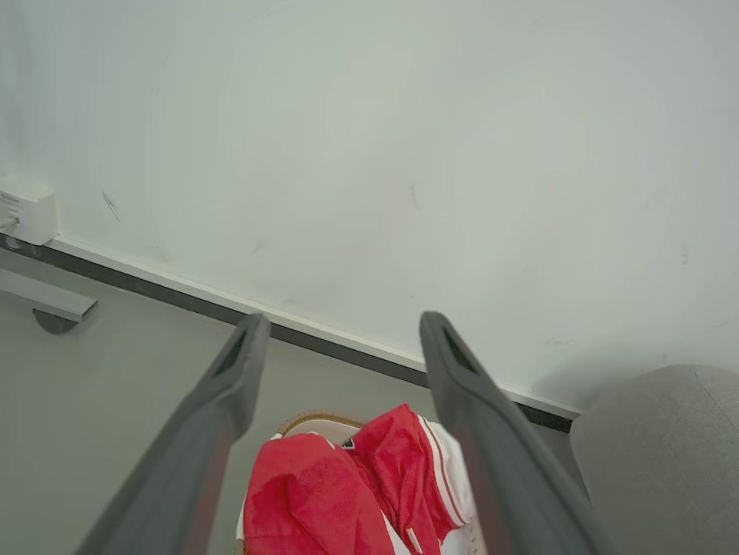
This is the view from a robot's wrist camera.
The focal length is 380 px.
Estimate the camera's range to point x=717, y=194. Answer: 558 mm
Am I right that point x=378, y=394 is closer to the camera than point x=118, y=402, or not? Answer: no
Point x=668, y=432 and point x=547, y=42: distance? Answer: 529 mm
